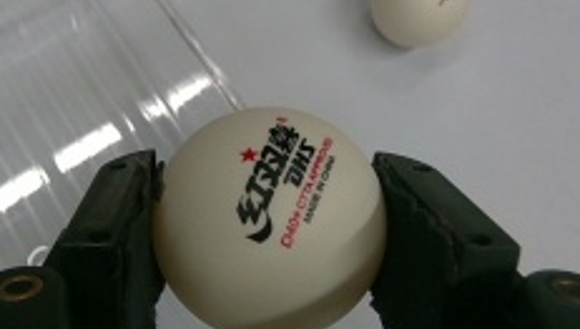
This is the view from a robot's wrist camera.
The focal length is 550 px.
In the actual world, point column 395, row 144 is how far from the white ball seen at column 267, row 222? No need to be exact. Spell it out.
eighteen centimetres

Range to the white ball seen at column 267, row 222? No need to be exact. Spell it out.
eight centimetres

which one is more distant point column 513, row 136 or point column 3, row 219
point column 513, row 136

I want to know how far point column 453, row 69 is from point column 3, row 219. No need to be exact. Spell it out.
twenty-one centimetres

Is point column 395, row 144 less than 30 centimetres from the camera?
yep

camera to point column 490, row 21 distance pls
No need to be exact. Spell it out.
twenty-seven centimetres

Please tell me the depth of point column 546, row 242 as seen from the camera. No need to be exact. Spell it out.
twenty-five centimetres

